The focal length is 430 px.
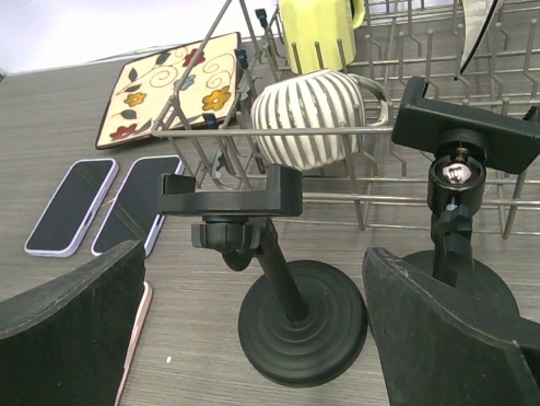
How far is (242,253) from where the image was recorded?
22.4cm

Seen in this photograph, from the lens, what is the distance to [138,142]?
0.596 meters

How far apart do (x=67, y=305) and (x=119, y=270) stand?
0.110ft

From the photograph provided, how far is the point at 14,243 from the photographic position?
535mm

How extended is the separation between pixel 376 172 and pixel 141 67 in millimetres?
458

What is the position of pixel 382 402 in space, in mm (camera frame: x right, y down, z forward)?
(84, 149, 319)

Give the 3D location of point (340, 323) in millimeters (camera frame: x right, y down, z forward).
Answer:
(57, 98, 348)

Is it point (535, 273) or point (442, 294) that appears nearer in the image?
point (442, 294)

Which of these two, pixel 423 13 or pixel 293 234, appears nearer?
pixel 293 234

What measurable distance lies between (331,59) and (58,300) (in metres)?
0.460

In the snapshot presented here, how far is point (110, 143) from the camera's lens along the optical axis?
58.4 centimetres

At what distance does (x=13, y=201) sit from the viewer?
590 millimetres

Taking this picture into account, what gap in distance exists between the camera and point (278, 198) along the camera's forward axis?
0.623ft

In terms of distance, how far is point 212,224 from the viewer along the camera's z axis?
20.6 centimetres

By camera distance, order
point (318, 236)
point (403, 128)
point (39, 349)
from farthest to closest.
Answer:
point (318, 236) > point (403, 128) > point (39, 349)

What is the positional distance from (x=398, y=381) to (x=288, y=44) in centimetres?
45.5

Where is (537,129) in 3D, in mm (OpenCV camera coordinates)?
(131, -36, 211)

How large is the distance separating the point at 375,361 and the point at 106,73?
0.659m

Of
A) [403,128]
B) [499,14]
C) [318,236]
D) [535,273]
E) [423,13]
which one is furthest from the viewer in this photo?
[423,13]

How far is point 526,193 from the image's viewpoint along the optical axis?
0.391m

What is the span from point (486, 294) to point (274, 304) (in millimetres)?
169

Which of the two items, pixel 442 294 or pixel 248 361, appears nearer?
pixel 442 294

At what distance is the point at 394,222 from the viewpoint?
41.2 cm
